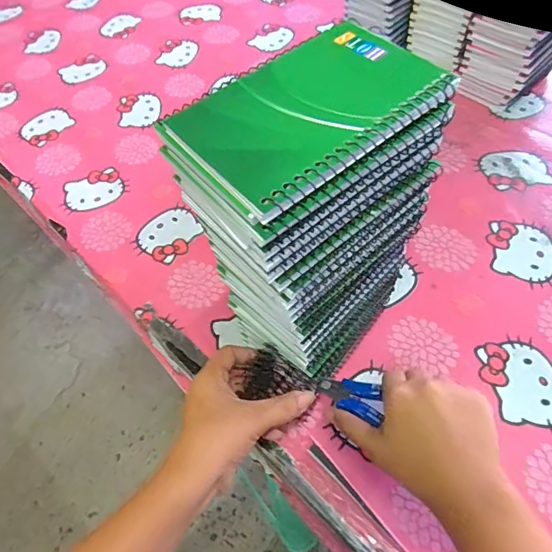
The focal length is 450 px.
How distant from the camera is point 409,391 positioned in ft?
1.055

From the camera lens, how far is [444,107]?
0.231 meters

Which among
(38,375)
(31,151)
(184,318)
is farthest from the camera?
(38,375)

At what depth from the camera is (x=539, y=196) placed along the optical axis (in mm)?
549

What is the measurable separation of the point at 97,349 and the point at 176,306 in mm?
1056

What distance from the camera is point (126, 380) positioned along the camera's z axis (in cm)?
137.5

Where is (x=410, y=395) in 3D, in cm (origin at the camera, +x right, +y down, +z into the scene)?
(9.6, 8.6, 32.0)

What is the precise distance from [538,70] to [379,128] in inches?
20.71

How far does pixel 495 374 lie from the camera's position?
1.417ft

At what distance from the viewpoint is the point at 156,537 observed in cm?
29.3

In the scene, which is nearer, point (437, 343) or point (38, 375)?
point (437, 343)

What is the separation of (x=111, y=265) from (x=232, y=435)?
0.969 ft

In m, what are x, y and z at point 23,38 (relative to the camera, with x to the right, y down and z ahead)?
(-0.484, -0.456, 0.861)

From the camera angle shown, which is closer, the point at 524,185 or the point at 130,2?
the point at 524,185

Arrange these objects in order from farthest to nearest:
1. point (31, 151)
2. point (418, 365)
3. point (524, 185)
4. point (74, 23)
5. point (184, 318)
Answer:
point (74, 23) → point (31, 151) → point (524, 185) → point (184, 318) → point (418, 365)

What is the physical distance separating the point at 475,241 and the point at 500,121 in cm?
22.4

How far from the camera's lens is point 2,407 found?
1.335m

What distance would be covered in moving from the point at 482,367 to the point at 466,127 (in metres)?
0.357

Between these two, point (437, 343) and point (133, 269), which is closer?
point (437, 343)

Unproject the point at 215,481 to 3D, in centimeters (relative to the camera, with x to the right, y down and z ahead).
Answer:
(-4.2, 14.5, 31.6)

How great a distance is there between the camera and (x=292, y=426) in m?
0.415

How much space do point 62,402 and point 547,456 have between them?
4.296 ft

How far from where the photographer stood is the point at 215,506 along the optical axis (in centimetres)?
115.5
